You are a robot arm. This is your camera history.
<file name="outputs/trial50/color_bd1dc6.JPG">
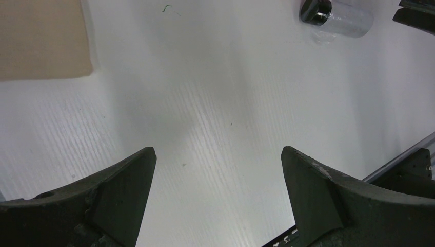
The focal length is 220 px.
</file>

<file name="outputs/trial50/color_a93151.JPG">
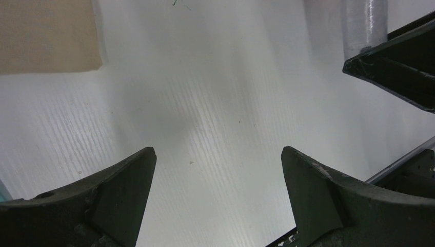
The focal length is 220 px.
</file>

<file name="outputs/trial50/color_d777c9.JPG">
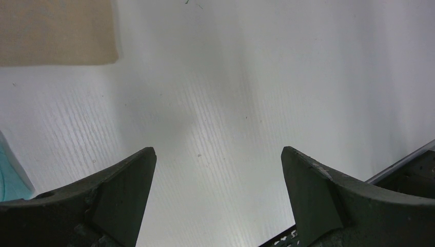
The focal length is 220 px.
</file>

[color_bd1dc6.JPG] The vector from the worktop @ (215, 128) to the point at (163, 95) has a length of 6.7 cm.
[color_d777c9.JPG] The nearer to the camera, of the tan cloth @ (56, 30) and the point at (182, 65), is the tan cloth @ (56, 30).
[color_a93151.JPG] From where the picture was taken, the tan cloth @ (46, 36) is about 16.2 cm away.
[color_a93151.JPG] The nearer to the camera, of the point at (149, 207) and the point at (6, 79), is the point at (6, 79).
